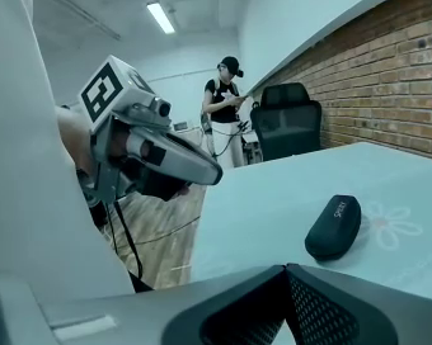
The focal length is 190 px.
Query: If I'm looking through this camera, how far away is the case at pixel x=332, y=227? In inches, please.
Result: 9.2 inches.
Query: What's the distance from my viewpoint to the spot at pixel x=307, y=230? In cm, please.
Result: Roughly 32.4 centimeters.
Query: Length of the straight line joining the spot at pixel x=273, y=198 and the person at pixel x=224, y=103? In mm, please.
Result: The distance is about 1500 millimeters.
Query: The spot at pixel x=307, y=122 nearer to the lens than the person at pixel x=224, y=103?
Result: Yep
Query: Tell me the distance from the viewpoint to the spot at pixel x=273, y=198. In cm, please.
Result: 48.6 centimeters from the camera.
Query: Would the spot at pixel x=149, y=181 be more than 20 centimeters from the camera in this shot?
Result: Yep
